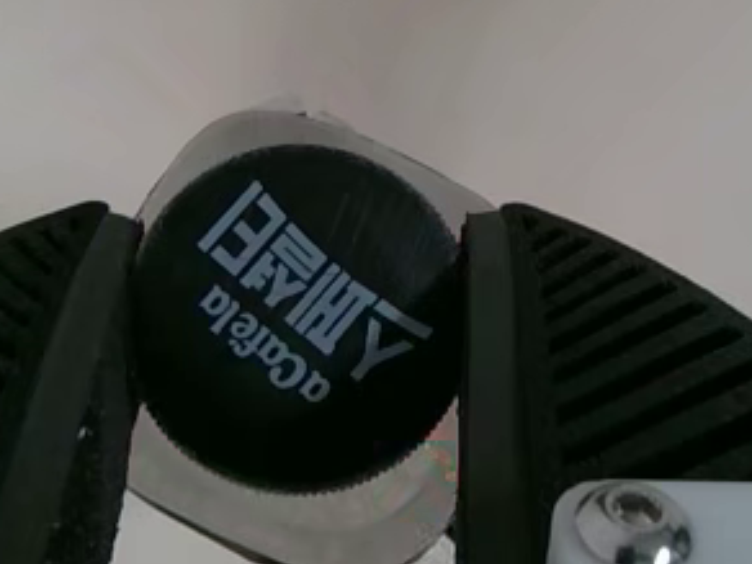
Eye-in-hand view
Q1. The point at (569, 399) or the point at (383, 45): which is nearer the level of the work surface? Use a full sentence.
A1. The one that's lower is the point at (383, 45).

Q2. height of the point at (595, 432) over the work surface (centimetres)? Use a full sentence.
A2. Relative to the work surface, the height of the point at (595, 432) is 24.6 cm.

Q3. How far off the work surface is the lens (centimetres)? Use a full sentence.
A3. The lens's height over the work surface is 33.5 cm.

